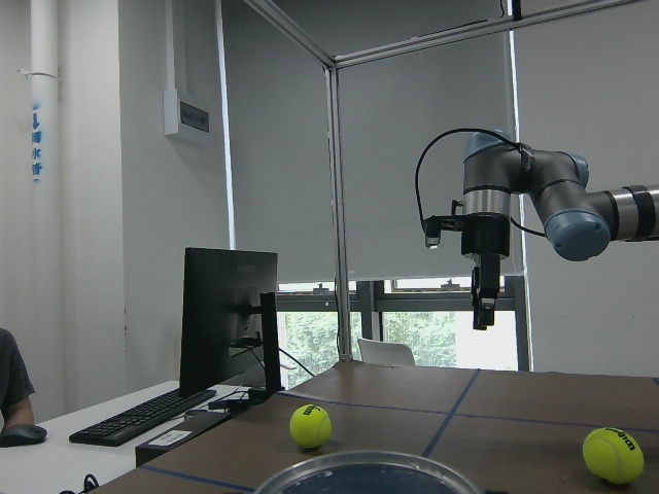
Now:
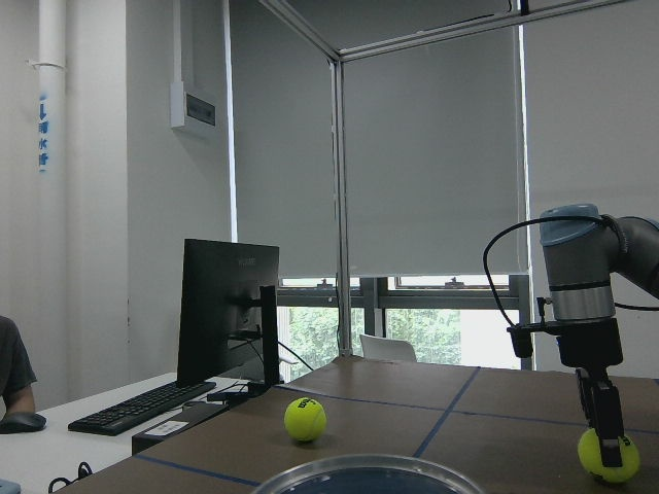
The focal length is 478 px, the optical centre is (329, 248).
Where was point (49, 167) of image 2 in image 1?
[43, 176]
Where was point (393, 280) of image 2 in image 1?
[390, 283]
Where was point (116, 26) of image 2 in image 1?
[109, 35]
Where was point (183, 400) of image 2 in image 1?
[184, 409]
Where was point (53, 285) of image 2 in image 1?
[48, 295]
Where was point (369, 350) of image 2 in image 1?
[368, 354]
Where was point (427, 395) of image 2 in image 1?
[430, 399]
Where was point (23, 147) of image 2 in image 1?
[16, 157]
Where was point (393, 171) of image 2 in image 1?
[388, 175]
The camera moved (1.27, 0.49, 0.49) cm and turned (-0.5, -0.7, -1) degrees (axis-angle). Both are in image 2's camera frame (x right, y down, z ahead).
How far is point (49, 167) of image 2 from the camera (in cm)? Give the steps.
In image 1: (43, 176)
Lens distortion: small
Corrected for the turn = (43, 176) rotated by (0.5, 0.7, 1) degrees = (52, 167)
Shift in x = 52 - 49 = 3 px, too small to triangulate
Depth ≈ 232.4 cm
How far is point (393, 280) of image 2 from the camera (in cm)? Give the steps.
In image 1: (390, 283)
Lens distortion: small
Corrected for the turn = (390, 283) rotated by (0.5, 0.7, 1) degrees = (395, 280)
Shift in x = 395 - 393 = 2 px, too small to triangulate
Depth ≈ 293.6 cm
